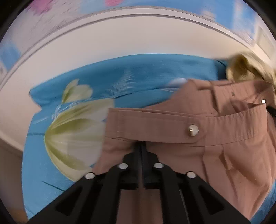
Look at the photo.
Compute the depth of the dusty-pink cotton trousers at pixel (189, 137) in camera coordinates.
=> 12.2cm
Compute the depth of the white bench at pixel (121, 43) in camera coordinates.
=> 16.7cm
Compute the depth of point (72, 68) in camera coordinates.
=> 18.5cm
Compute the depth of point (60, 159) in camera coordinates.
=> 14.0cm
Compute the depth of point (68, 51) in camera coordinates.
=> 15.2cm
Compute the depth of point (82, 112) in camera coordinates.
=> 18.0cm
